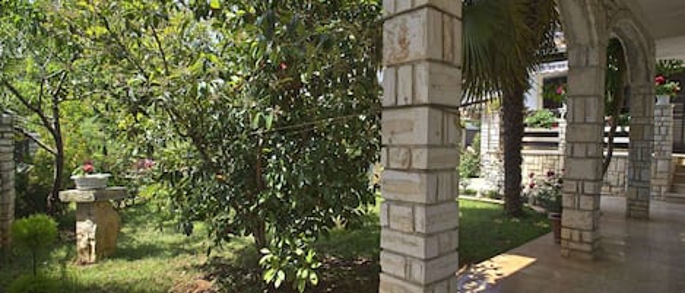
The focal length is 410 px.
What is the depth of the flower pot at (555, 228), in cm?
474.6
